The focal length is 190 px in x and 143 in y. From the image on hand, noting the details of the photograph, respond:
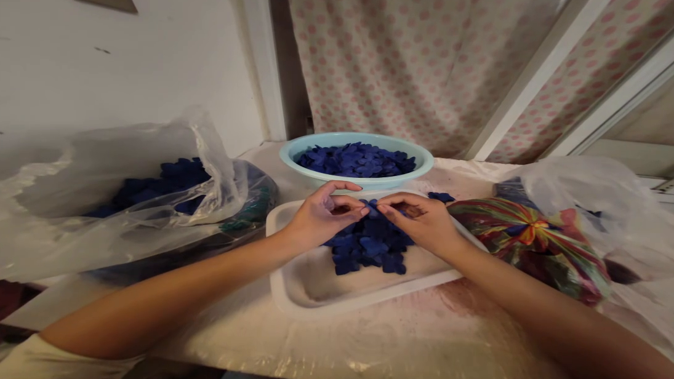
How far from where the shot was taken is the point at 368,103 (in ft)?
2.30

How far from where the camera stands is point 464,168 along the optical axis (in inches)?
25.12

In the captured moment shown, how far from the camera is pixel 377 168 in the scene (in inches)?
16.18

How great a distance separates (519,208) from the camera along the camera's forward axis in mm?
300

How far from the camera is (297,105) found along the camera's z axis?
2.632ft

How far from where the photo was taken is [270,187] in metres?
0.37

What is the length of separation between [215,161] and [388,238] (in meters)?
0.29

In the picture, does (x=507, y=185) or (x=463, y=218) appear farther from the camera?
(x=507, y=185)

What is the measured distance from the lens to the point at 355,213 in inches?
9.23

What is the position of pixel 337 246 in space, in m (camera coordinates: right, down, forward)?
(0.002, 0.122, 0.319)

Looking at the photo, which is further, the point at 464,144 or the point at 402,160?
the point at 464,144

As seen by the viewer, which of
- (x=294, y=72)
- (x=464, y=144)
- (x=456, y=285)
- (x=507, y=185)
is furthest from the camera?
(x=464, y=144)

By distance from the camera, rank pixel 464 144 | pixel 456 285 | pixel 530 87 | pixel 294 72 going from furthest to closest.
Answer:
pixel 464 144 → pixel 294 72 → pixel 530 87 → pixel 456 285

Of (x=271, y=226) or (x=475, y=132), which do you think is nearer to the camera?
(x=271, y=226)

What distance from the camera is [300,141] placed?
0.48 meters

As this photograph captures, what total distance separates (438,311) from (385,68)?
85.2 cm

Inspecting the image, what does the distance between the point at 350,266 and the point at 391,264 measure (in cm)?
6.4

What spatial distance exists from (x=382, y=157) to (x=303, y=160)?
0.19 meters

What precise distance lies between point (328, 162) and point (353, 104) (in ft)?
1.43

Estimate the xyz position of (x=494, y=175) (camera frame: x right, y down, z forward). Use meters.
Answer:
(0.509, -0.059, 0.594)

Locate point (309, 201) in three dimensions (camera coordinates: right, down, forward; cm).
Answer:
(-3.1, 1.8, 22.6)

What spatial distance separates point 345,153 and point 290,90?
58.4 cm

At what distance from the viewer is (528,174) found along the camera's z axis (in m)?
0.36
